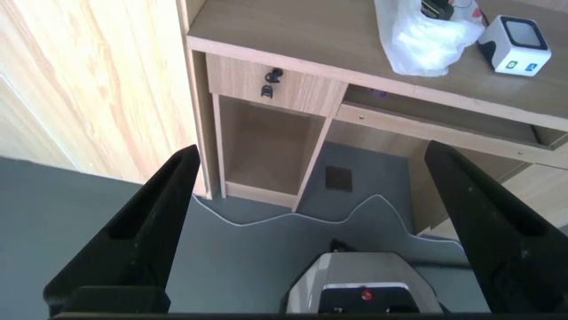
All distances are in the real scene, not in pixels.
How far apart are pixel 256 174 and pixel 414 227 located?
62.3 centimetres

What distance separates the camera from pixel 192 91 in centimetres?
62.1

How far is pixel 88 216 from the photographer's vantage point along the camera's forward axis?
963 millimetres

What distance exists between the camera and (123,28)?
516 millimetres

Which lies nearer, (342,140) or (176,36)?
(176,36)

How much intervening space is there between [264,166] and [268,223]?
20.2 cm

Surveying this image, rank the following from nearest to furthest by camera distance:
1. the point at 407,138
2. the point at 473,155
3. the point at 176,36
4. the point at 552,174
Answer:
the point at 176,36 → the point at 552,174 → the point at 473,155 → the point at 407,138

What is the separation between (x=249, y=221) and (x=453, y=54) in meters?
0.78

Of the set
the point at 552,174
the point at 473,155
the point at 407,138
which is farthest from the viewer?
the point at 407,138

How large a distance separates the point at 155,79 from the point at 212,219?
21.84 inches

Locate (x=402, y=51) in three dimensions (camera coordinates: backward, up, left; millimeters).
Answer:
(-504, 198, -206)

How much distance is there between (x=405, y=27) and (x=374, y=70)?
0.274 feet

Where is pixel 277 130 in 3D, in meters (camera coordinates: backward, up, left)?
(-1.115, 0.132, 0.028)

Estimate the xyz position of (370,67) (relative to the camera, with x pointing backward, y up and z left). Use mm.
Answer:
(-537, 181, -159)

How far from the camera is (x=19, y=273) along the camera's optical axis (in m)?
0.85

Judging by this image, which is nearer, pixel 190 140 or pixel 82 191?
pixel 190 140

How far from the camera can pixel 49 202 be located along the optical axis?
971mm

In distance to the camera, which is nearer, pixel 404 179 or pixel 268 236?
pixel 268 236

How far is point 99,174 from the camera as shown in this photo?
37.92 inches

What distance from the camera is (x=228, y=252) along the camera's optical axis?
960mm

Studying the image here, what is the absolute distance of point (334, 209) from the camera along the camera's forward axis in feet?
3.58

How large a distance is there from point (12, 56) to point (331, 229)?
98.0 cm

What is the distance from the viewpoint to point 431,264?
102.8cm
